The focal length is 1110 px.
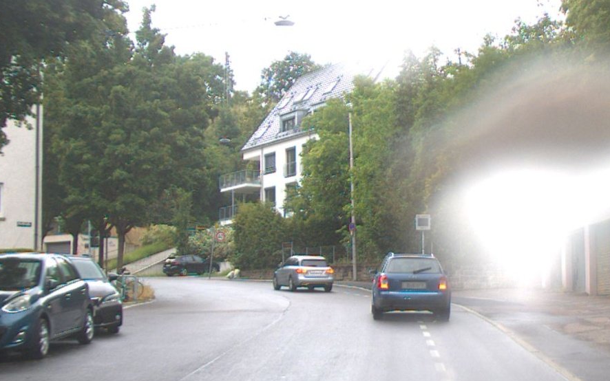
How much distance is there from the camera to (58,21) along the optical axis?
1683cm

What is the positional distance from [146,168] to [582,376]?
1301 inches

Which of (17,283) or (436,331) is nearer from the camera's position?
(17,283)

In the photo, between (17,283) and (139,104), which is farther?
(139,104)

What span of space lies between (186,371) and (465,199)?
121ft

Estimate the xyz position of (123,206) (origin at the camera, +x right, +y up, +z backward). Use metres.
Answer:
(-6.96, -0.62, -44.25)

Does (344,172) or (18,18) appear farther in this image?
(344,172)

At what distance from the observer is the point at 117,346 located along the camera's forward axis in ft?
59.3

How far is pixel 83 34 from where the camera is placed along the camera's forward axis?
63.3 ft

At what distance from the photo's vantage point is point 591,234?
36979 millimetres

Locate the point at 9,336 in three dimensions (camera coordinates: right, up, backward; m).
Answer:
(-4.21, -2.01, -16.50)

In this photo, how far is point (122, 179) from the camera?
44341 millimetres

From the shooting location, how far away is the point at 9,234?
45263 mm

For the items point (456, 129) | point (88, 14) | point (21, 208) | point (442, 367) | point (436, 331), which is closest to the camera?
point (442, 367)

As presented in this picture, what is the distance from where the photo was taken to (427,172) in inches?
1973

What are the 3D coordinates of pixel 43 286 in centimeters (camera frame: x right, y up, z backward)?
(-394, -140, -1739)

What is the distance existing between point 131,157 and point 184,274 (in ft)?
119

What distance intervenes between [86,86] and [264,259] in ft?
83.7

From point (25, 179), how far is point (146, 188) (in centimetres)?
501

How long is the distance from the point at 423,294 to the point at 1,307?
32.0ft

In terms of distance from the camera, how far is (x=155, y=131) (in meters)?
44.8

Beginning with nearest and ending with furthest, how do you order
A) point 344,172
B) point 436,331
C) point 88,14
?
point 88,14 < point 436,331 < point 344,172

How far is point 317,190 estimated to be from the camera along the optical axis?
68.3 meters
